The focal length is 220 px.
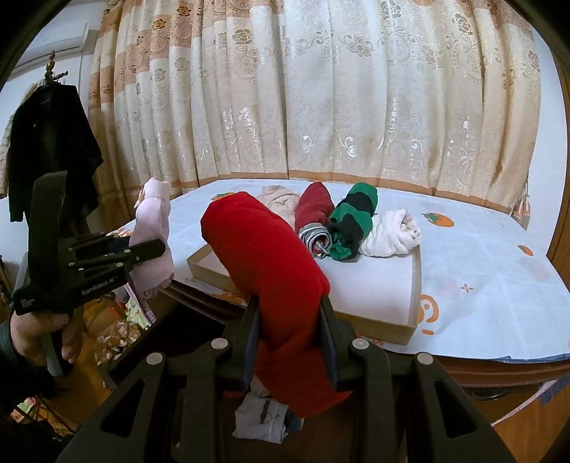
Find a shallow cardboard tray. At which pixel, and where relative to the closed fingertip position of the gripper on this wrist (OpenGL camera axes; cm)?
(392, 326), offset (9.6, -3.9, -4.9)

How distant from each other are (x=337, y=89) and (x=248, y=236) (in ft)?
2.090

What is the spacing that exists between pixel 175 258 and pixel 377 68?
724mm

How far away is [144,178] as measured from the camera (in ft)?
3.483

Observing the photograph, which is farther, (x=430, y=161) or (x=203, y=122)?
(x=203, y=122)

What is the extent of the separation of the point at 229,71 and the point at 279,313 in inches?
33.65

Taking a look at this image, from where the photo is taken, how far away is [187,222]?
1.653 ft

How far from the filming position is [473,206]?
49.4 cm

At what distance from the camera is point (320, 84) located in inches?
21.16

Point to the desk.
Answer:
[499,271]

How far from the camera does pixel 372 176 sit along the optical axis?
646mm

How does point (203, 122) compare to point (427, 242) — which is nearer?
point (427, 242)

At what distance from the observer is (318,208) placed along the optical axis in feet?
1.112

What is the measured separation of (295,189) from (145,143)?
913 millimetres

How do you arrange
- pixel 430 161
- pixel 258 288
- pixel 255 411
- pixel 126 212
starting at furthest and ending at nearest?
1. pixel 126 212
2. pixel 430 161
3. pixel 255 411
4. pixel 258 288

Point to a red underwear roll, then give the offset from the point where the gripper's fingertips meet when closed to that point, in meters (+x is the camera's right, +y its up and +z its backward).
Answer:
(271, 271), offset (-0.010, 0.024, 0.020)

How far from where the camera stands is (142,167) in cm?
102.3

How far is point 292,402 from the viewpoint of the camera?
0.304 ft

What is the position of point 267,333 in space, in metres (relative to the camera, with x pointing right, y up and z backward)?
(-0.010, -0.043, -0.101)

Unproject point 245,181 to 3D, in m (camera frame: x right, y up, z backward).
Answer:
(-0.164, 0.248, -0.813)
